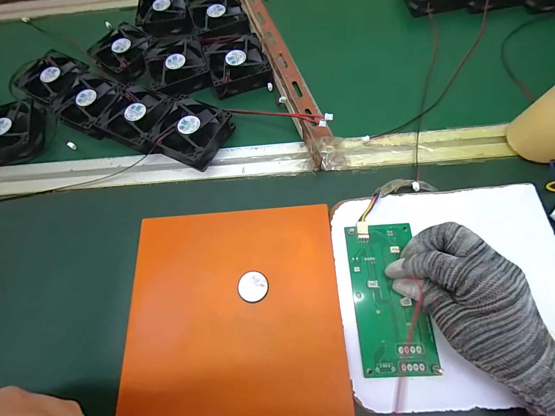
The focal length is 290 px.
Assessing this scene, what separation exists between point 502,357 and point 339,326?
0.385 ft

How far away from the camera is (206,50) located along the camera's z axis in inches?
15.86

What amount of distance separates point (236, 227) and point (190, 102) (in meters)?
0.188

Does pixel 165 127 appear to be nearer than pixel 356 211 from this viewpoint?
No

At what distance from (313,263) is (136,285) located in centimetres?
17.7

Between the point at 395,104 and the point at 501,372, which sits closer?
the point at 501,372

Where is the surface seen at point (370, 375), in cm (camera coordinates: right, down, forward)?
(8.0, 14.4, 24.7)

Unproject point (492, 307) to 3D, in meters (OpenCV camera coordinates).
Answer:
(0.148, 0.069, 0.198)

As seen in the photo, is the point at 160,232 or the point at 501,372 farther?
the point at 160,232

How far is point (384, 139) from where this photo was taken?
35.1cm

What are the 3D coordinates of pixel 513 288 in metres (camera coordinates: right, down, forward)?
(0.160, 0.055, 0.195)

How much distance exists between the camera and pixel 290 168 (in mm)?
346

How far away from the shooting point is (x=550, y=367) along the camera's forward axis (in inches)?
7.61

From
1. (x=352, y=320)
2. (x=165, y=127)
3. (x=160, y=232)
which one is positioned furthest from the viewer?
(x=165, y=127)

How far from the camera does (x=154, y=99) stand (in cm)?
38.5

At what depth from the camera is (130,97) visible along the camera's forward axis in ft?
1.252

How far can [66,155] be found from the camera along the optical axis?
383 mm

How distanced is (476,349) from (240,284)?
0.637 feet

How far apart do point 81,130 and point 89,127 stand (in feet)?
0.053

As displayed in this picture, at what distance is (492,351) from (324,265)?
0.458 ft

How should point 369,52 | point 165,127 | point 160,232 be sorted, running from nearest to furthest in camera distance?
point 160,232 < point 165,127 < point 369,52

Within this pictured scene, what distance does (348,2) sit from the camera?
0.476 m

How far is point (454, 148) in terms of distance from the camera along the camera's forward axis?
13.41 inches
